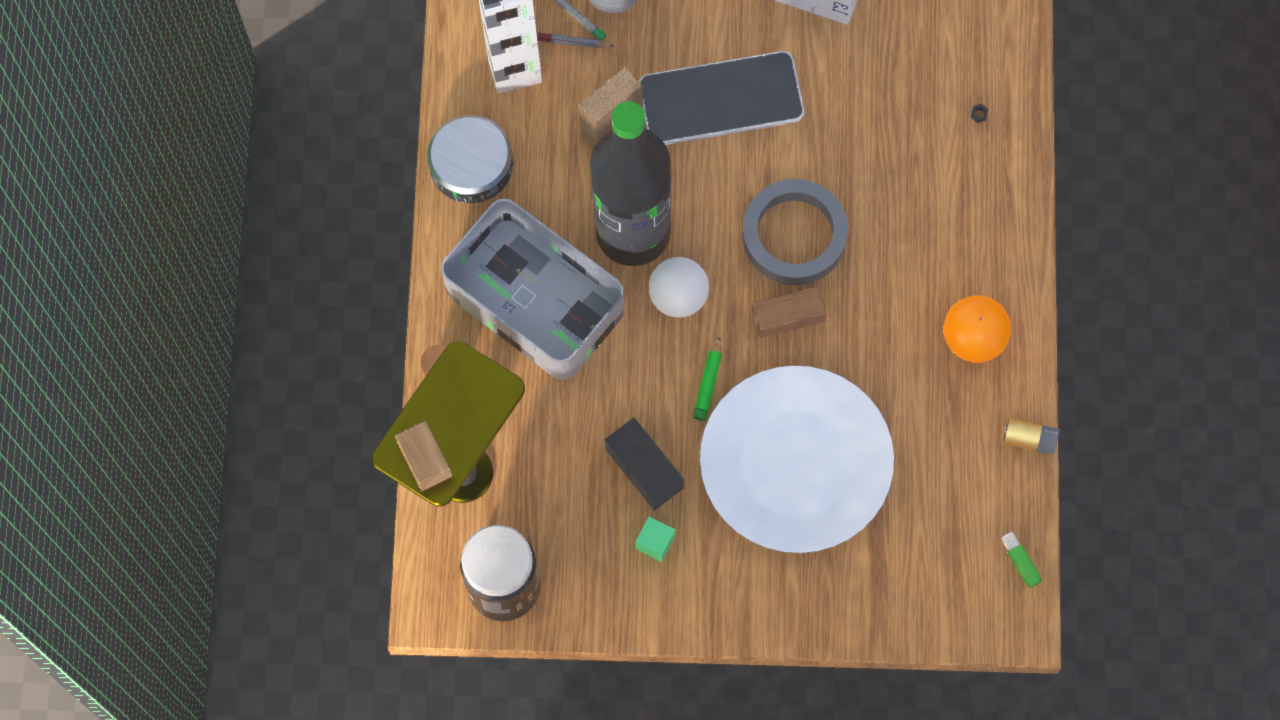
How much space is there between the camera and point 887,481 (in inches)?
106.02

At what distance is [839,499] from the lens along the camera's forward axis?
2.707 meters

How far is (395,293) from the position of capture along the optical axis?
3.759m

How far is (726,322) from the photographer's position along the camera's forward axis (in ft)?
9.079

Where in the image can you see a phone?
[722, 98]

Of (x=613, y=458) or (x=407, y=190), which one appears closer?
(x=613, y=458)

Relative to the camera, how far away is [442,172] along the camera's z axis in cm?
278.1

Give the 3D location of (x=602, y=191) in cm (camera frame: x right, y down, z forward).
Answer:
(-3.5, -15.8, 261.4)

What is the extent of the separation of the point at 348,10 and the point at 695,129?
118.8cm

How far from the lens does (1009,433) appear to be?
270.4 cm

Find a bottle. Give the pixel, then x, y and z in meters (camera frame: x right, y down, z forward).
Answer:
(631,189), at (-0.008, -0.159, 2.597)

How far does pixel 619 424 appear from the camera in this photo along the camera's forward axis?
273.7 centimetres

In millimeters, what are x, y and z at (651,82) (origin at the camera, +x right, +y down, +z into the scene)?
(12, -283, 2836)

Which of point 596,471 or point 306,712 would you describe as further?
point 306,712

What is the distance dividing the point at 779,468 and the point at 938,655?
0.238 meters

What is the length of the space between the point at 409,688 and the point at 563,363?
3.340ft

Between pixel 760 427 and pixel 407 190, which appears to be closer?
pixel 760 427

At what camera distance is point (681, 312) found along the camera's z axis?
2731 millimetres

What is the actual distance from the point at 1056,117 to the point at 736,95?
1102mm
